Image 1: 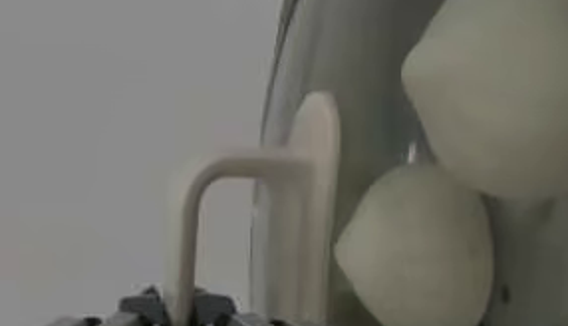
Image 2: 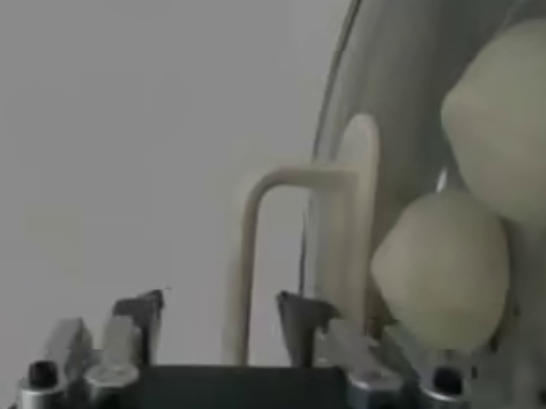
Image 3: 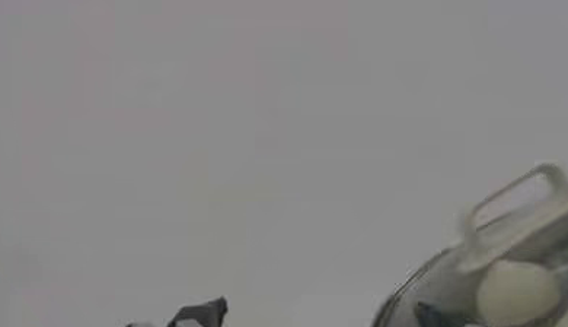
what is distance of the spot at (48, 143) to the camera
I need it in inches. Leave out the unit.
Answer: 22.8
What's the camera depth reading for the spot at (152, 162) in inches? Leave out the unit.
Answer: 22.7
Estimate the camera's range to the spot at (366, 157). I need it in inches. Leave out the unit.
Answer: 22.6
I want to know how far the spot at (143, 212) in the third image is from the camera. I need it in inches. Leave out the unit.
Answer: 22.8
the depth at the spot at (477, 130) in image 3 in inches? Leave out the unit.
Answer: 22.5
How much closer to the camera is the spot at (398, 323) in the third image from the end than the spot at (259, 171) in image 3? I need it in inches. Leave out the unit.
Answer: 12.5
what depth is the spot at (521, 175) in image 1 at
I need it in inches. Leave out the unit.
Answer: 8.4
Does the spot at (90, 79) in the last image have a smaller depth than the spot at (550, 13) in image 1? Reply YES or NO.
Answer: NO
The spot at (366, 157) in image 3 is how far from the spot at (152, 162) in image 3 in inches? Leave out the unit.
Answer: 10.1
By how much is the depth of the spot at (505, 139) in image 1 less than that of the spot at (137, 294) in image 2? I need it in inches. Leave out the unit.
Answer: 13.3
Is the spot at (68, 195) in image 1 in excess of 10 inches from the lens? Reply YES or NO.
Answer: YES
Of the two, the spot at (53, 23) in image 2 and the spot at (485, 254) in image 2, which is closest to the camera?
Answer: spot at (485, 254) in image 2
